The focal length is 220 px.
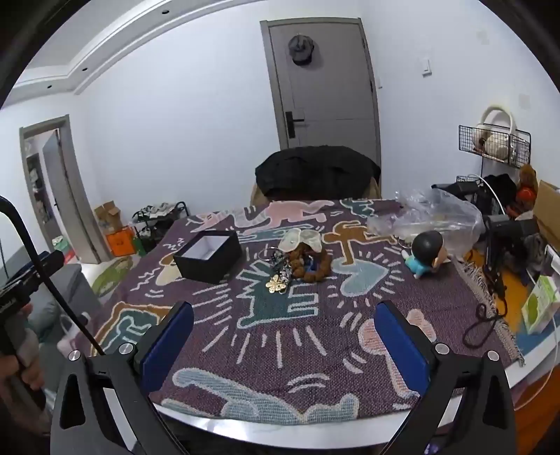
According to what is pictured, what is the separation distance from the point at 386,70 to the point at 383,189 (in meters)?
1.070

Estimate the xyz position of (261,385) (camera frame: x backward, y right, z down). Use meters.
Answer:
(-0.223, -0.027, 0.179)

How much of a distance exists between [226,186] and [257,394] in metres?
1.919

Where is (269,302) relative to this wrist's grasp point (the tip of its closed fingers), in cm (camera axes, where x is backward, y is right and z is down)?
(-22.3, -2.5, 6.6)

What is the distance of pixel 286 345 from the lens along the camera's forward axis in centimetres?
27.4

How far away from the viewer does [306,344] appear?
270 millimetres

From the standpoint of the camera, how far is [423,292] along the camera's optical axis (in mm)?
300

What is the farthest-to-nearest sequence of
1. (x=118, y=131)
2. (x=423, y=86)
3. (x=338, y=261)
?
(x=118, y=131), (x=423, y=86), (x=338, y=261)

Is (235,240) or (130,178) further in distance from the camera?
(130,178)

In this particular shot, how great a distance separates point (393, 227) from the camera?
15.30 inches

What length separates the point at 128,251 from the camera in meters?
2.212

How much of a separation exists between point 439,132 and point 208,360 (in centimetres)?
126.0

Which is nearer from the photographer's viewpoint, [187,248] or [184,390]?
[184,390]

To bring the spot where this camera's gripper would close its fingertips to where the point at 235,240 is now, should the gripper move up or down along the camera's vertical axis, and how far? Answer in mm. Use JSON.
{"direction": "up", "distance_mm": 37}

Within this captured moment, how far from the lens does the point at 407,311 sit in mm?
278

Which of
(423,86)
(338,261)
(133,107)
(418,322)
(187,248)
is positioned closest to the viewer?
(418,322)

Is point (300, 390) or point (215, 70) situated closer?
point (300, 390)

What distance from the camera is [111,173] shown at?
182.8cm

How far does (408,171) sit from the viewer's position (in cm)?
123.9

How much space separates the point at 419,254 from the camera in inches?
12.23

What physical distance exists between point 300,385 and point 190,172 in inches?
80.62

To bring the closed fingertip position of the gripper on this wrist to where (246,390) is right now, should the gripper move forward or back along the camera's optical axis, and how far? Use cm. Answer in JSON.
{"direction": "forward", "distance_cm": 8.9}

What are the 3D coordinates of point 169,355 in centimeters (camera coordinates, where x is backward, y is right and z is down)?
(-7.4, -4.9, 4.9)

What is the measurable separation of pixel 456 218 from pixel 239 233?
54.0cm

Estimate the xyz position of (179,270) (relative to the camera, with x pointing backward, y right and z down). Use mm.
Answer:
(-437, -231, 65)

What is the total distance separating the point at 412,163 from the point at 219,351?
144.7cm

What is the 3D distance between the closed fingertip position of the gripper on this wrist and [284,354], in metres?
0.175
